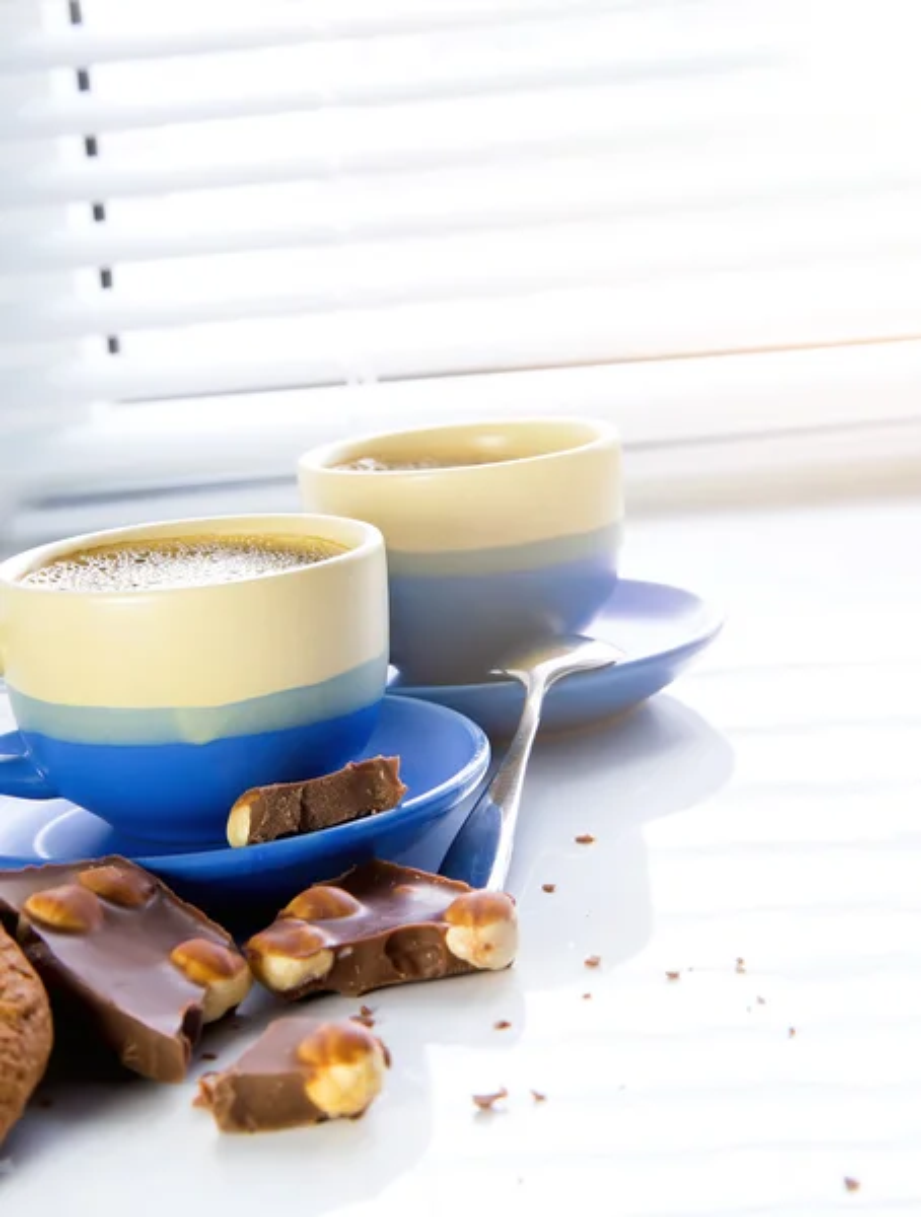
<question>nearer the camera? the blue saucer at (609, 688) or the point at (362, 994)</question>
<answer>the point at (362, 994)</answer>
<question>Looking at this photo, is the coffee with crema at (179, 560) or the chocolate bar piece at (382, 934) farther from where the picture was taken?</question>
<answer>the coffee with crema</answer>
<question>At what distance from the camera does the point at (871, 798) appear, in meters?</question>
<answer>approximately 0.670 m</answer>
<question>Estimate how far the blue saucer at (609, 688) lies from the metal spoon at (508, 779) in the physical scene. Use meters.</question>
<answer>approximately 0.068 m</answer>
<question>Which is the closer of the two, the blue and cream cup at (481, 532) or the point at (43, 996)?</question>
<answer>the point at (43, 996)</answer>
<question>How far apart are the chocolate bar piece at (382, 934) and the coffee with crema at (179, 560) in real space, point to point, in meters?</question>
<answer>approximately 0.137 m</answer>
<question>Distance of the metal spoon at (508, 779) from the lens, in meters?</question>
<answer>approximately 0.652 m</answer>
